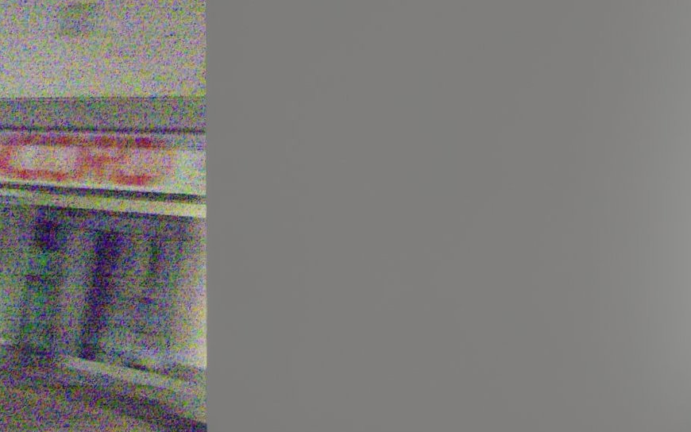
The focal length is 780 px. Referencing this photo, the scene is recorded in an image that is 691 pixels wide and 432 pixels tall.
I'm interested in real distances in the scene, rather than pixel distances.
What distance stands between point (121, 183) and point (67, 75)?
1610 mm

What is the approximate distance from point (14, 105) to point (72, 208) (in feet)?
5.18

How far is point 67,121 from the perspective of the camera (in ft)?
33.0

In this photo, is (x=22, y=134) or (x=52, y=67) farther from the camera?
(x=22, y=134)

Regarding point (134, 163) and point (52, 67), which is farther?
point (134, 163)

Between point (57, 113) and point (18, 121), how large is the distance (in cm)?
111

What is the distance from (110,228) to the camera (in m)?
11.3

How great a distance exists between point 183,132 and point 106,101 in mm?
1340

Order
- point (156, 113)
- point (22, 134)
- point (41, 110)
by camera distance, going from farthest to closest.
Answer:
point (22, 134) > point (41, 110) > point (156, 113)

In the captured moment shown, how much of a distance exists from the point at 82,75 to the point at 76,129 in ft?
5.89

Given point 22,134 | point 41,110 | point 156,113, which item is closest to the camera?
point 156,113

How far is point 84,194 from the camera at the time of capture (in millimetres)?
10449

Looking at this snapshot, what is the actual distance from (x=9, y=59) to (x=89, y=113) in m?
1.16

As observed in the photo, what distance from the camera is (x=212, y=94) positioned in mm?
7990

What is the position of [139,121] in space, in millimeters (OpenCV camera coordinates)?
(-2558, -1103, 9577)

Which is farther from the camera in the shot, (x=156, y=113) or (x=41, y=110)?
(x=41, y=110)

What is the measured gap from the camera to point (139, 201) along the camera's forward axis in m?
10.1

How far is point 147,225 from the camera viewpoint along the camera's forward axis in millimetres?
11024

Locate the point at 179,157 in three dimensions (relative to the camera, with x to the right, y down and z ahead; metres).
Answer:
(-2.10, -0.69, 9.75)

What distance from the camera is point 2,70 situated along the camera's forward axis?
9.42 m

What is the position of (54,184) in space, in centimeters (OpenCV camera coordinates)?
(-399, -41, 1045)

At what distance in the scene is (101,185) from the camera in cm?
1018

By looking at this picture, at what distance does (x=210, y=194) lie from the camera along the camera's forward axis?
9483 mm
